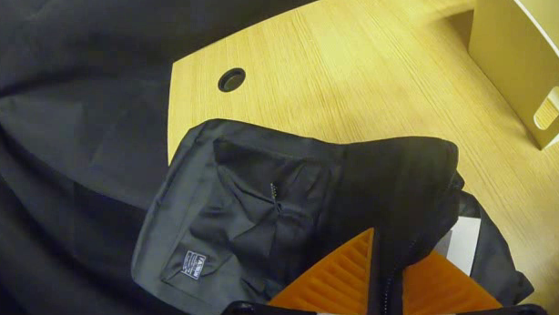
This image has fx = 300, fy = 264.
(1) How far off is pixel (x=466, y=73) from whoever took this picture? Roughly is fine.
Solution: It's 35 cm away.
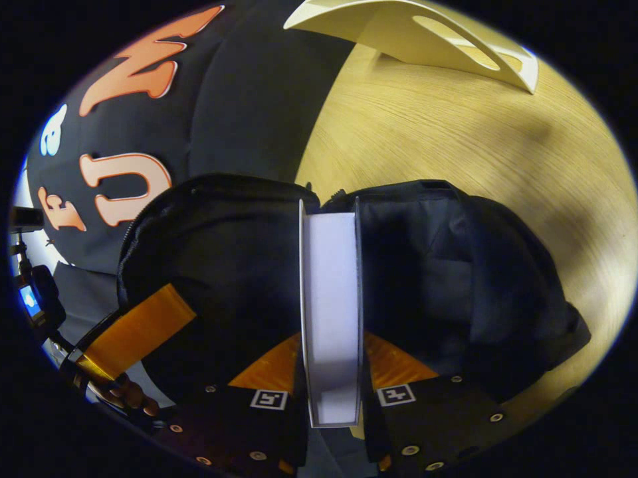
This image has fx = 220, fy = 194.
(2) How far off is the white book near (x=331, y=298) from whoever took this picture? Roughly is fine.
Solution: It's 12 cm away.
